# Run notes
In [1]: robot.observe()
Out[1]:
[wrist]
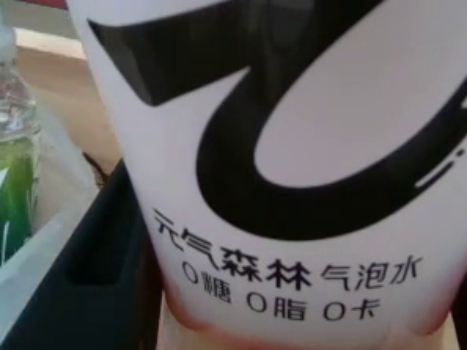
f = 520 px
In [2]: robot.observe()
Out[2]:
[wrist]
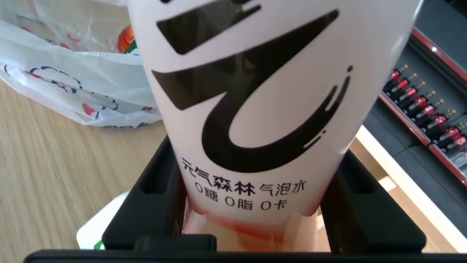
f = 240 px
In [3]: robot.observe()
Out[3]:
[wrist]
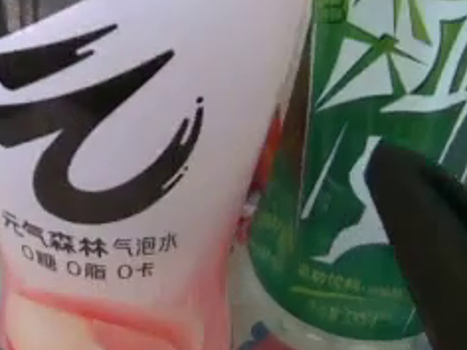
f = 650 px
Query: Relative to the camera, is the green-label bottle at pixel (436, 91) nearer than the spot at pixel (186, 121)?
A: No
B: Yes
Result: A: No
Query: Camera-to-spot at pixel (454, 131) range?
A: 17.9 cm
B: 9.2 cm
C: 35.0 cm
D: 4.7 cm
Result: A: 17.9 cm
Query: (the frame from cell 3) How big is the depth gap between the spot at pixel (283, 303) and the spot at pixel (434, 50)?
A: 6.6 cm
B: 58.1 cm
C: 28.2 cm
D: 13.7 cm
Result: A: 6.6 cm
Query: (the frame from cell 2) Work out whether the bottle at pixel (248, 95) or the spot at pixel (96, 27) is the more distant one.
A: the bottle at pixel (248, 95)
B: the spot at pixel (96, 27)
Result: B: the spot at pixel (96, 27)
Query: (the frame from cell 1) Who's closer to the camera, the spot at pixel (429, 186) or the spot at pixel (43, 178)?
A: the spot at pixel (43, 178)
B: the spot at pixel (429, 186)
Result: B: the spot at pixel (429, 186)
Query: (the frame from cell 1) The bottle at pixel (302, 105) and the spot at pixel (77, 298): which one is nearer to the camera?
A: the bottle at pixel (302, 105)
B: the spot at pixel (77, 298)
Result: A: the bottle at pixel (302, 105)
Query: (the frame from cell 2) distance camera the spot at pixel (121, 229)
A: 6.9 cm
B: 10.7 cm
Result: A: 6.9 cm
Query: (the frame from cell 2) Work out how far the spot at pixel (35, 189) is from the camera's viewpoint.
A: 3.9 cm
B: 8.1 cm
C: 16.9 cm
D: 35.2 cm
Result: C: 16.9 cm
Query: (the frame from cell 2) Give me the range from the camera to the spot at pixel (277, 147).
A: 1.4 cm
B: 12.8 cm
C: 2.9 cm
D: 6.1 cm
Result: D: 6.1 cm
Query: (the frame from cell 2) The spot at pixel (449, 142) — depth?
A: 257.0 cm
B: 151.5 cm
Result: B: 151.5 cm
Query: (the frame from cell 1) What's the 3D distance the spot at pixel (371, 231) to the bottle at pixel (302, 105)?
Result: 2.1 cm.
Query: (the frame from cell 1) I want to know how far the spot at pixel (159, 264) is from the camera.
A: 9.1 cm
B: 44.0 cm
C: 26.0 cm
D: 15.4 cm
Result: A: 9.1 cm
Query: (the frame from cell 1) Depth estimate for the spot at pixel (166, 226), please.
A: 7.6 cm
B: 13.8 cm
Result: A: 7.6 cm
